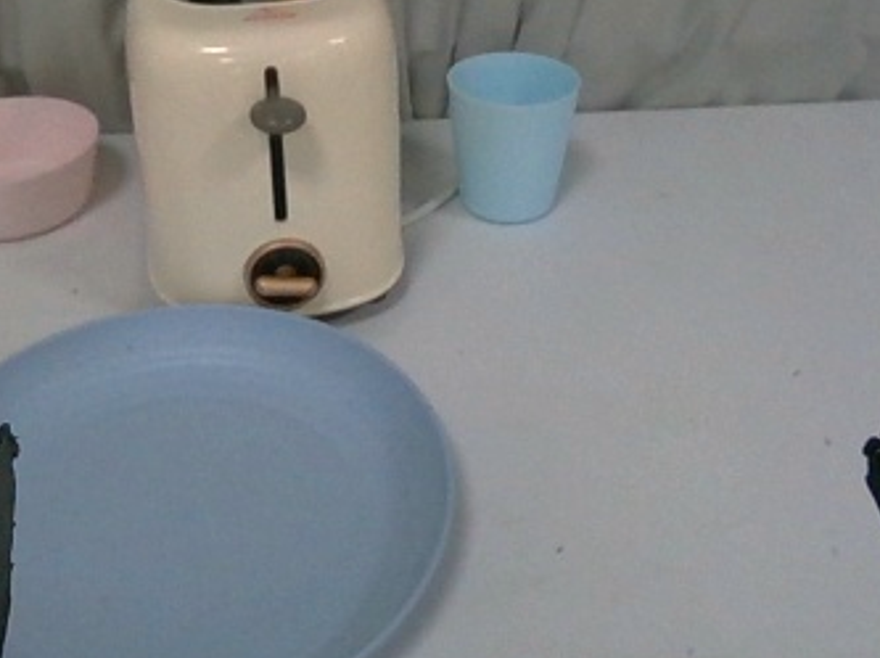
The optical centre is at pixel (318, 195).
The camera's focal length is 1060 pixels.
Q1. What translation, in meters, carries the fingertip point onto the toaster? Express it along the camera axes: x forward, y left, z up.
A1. [0.376, 0.034, 0.070]

